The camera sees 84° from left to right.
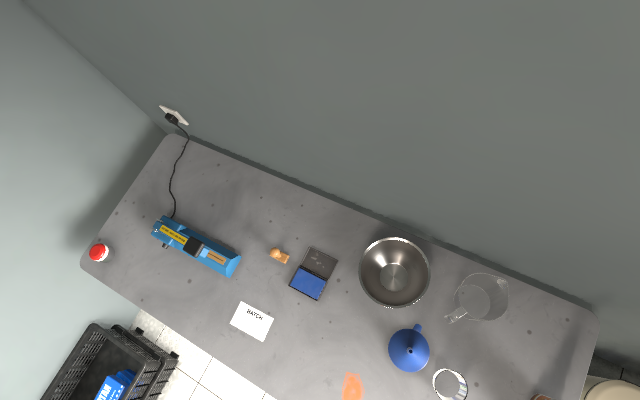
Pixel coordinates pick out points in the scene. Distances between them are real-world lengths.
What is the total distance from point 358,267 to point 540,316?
51.7cm

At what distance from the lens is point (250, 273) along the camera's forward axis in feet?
3.886

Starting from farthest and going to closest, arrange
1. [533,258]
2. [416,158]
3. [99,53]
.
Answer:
[99,53] > [533,258] > [416,158]

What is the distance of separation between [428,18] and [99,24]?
87.9 cm

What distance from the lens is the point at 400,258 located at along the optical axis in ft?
3.587

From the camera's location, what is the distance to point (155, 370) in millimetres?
1691

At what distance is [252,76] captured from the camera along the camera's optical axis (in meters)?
0.764

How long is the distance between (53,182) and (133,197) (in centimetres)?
26.9

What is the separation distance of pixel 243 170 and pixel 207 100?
1.169ft

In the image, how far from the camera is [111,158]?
4.849ft

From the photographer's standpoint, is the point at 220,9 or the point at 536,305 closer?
the point at 220,9

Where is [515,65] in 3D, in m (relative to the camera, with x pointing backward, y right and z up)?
(-0.422, 0.232, 0.160)

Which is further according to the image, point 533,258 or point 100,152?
point 100,152

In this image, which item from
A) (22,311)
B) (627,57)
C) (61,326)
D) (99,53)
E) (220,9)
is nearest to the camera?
(627,57)

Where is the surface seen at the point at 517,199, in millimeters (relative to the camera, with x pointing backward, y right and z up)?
(-694, 385, 1)

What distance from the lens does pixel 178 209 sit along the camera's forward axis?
4.352 feet

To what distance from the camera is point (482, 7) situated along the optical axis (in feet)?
1.239

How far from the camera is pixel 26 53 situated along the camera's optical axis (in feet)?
3.556

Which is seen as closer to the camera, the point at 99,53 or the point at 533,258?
the point at 533,258

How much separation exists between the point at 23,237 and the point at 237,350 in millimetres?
898

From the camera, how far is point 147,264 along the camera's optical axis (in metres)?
1.268

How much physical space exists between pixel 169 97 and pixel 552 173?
1099 mm

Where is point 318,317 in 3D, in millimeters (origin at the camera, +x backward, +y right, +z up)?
(-1093, -5, -361)
